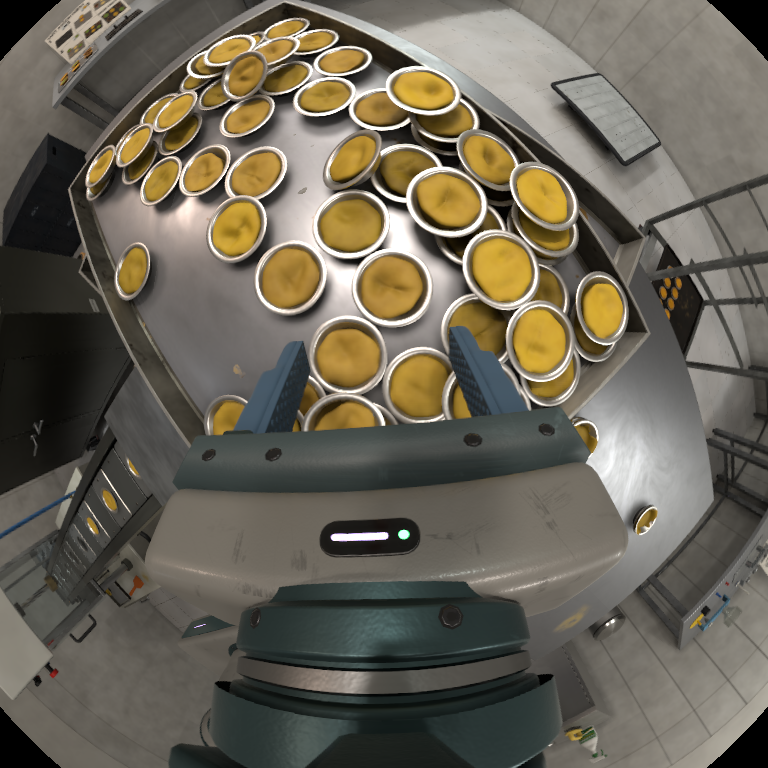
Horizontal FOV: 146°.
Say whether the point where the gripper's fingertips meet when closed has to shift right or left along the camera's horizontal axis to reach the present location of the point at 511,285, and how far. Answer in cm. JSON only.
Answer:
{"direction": "right", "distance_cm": 10.1}

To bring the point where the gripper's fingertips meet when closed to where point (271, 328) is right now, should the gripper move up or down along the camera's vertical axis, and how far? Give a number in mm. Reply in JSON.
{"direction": "up", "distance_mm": 29}

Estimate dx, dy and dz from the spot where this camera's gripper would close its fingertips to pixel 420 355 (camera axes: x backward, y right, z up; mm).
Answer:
(-75, 33, 4)

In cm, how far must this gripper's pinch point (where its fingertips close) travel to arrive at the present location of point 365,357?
7.5

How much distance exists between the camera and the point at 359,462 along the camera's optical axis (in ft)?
0.226

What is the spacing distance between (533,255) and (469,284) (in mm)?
61

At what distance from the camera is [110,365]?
1.008 meters

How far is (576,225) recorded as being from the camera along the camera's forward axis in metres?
0.198

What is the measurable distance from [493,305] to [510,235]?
0.060m

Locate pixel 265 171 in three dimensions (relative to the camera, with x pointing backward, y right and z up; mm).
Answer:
(-215, -109, 195)

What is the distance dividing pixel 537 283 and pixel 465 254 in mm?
62

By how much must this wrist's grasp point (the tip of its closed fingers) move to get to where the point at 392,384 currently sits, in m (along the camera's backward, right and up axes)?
(-0.077, 0.010, -0.019)

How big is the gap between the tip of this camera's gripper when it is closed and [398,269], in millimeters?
97

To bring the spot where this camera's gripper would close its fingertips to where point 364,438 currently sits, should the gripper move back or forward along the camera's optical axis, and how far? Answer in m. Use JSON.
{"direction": "back", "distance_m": 0.087}

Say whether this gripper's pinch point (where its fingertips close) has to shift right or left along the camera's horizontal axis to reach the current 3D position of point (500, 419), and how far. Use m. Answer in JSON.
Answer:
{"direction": "right", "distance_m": 0.035}

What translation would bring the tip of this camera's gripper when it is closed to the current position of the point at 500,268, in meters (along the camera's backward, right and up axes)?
(-0.043, 0.092, 0.068)

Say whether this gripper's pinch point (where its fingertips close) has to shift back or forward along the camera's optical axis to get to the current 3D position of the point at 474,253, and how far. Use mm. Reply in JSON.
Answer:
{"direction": "forward", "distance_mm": 43}

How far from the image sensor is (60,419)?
849 millimetres

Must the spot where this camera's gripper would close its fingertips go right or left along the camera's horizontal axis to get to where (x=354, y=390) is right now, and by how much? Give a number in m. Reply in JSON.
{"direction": "left", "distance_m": 0.020}

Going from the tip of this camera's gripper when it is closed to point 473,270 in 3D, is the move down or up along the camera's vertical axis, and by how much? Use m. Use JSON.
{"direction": "up", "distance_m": 0.066}
